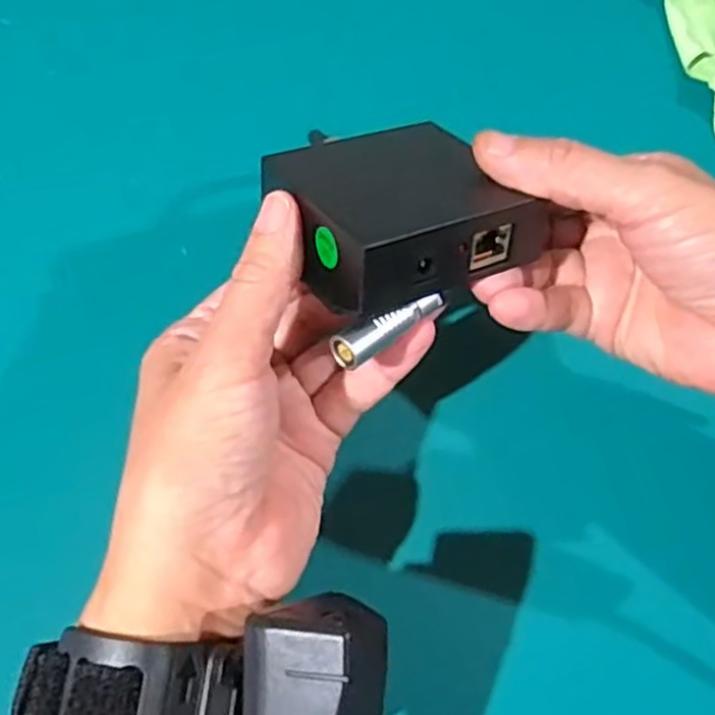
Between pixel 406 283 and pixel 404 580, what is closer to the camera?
pixel 406 283

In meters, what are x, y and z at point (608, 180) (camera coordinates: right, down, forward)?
(0.077, -0.054, 0.233)

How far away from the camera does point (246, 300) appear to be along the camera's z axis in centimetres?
23.1

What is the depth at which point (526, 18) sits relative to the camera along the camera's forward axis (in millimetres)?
405

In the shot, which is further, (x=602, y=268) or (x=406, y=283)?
(x=602, y=268)

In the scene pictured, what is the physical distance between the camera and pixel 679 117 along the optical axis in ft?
1.21

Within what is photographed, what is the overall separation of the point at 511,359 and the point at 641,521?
80 millimetres

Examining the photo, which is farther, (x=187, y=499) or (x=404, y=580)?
(x=404, y=580)

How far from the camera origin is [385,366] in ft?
0.84

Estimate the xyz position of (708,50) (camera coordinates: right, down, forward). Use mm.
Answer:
(176, -154, 378)

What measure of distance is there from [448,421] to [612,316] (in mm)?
78

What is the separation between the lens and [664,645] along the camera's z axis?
10.76 inches

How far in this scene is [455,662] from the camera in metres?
0.27

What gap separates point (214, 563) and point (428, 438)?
116mm

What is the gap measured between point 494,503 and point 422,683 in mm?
69

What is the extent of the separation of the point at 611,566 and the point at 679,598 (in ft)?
0.08

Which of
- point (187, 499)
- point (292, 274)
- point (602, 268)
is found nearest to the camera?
point (187, 499)

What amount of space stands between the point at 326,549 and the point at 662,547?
123mm

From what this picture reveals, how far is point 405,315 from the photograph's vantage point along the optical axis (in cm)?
24.2

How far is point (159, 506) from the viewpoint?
0.699ft

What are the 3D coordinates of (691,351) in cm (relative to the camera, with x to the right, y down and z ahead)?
(10.5, -0.2, 24.0)

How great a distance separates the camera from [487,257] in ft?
0.83

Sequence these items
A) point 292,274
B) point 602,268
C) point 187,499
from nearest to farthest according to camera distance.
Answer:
point 187,499 < point 292,274 < point 602,268
